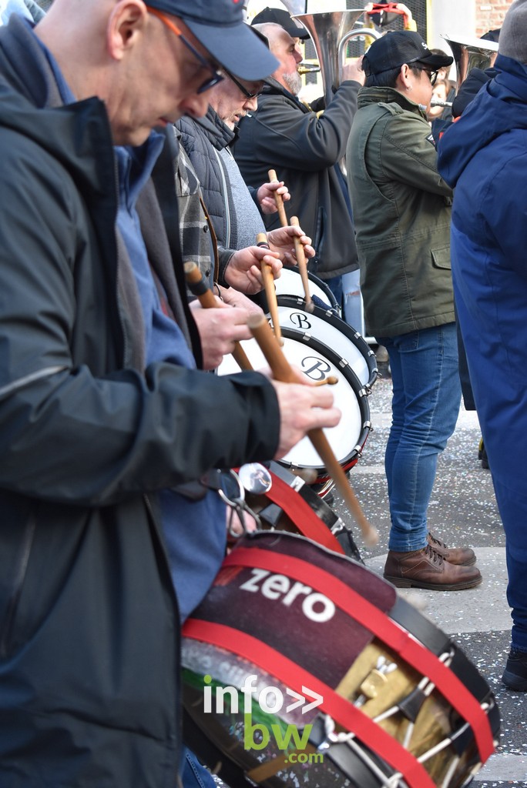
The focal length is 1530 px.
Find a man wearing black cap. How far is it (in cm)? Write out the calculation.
Position in the image: (409, 295)
Edge pixels: (390, 35), (429, 586)
Span in pixels = √((429 − 390)² + (586 − 35)²) = 552 px
True span ≈ 164.3 cm
Distance from the camera = focal length × true span ÷ span in pixels = 1530 × 164.3 ÷ 552 = 455.4 cm
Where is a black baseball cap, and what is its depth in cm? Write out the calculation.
Position in the image: (401, 53)
Edge pixels: (364, 55), (452, 58)
Span in pixels = √((452 − 364)² + (58 − 55)²) = 88 px
True span ≈ 27.1 cm
Distance from the camera = focal length × true span ÷ span in pixels = 1530 × 27.1 ÷ 88 = 471.2 cm
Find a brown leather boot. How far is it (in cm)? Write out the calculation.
Position in the image: (428, 571)
Edge pixels: (384, 565), (481, 579)
Span in pixels = √((481 − 384)² + (579 − 565)²) = 98 px
True span ≈ 28.8 cm
Distance from the camera = focal length × true span ÷ span in pixels = 1530 × 28.8 ÷ 98 = 449.6 cm
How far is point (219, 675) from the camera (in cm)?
260.4
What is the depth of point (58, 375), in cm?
247.4
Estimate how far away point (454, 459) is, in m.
5.798
